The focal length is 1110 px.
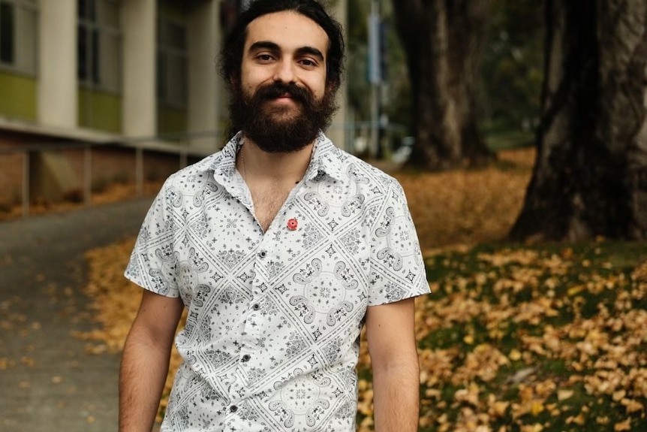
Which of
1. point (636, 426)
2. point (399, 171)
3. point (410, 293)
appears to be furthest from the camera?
point (399, 171)

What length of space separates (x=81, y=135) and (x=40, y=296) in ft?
36.3

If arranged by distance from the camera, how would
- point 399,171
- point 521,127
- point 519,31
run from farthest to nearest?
1. point 521,127
2. point 519,31
3. point 399,171

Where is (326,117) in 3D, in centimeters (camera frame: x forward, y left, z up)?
(320, -1, 28)

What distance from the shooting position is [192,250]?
10.0 feet

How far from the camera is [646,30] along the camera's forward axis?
9.38m

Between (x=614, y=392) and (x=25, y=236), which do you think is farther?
(x=25, y=236)

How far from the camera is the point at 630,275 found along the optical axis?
827cm

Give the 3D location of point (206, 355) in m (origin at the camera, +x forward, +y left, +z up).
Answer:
(2.98, 0.32, -0.38)

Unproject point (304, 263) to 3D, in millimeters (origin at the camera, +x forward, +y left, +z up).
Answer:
(2980, 51, -127)

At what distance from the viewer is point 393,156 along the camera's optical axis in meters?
43.8

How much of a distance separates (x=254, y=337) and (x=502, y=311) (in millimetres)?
5668

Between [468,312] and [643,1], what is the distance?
10.3ft

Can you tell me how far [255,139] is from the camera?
310 cm

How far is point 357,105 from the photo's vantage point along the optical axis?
181 feet

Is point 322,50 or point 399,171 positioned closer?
point 322,50

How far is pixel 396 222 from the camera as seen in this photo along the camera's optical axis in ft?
9.91

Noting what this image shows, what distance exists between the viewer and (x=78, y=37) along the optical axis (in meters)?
25.5

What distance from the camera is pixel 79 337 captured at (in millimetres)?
10172

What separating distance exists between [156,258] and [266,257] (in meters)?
0.35

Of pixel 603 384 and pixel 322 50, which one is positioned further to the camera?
pixel 603 384

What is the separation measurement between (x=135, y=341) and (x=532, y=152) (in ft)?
96.3

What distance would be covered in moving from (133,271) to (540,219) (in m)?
7.71
